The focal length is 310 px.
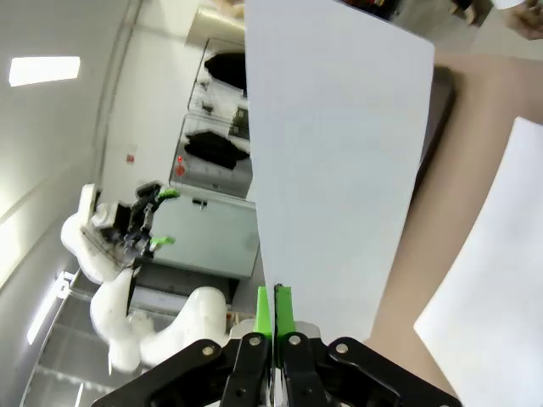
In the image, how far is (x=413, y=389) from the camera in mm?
72

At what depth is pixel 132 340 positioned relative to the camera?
83.7cm

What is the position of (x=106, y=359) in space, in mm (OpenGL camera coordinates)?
(-1808, -1599, -2711)

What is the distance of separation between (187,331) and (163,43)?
3.781 m

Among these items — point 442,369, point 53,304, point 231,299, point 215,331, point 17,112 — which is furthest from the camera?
point 231,299

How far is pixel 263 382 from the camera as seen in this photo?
79 mm

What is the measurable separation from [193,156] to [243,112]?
92.5 cm

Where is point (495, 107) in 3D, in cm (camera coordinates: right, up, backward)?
(27.6, 13.0, -29.4)

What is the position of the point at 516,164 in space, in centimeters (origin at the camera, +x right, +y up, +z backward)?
(26.7, 5.3, -25.8)

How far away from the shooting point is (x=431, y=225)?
382mm

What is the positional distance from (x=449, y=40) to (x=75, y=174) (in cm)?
390.8

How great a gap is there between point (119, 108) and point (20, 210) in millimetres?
2115

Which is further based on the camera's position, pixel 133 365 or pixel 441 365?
pixel 133 365

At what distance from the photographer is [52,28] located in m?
1.705

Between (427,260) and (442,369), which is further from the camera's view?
(427,260)

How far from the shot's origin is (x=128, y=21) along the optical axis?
120.23 inches

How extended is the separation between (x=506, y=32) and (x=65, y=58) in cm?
321.3

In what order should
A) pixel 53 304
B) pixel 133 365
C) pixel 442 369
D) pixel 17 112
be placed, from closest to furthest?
pixel 442 369 < pixel 133 365 < pixel 17 112 < pixel 53 304

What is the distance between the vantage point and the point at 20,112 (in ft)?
5.709

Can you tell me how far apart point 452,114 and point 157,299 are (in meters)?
4.998

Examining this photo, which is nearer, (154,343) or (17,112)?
(154,343)

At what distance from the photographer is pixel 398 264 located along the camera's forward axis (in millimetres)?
433

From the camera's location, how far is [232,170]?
4.315m
